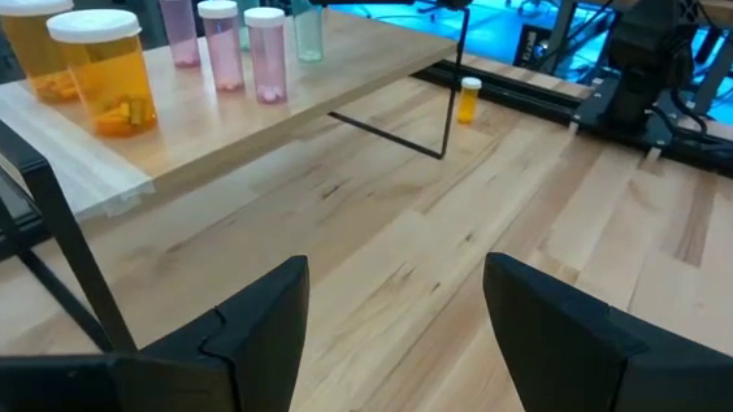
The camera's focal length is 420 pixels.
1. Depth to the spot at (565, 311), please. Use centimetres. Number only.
7.3
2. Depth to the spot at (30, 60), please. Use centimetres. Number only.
27.1
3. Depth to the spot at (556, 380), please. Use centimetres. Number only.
7.6
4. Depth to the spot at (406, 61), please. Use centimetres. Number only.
39.3
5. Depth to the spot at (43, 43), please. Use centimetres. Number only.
26.5
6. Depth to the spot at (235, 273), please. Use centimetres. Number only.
36.9
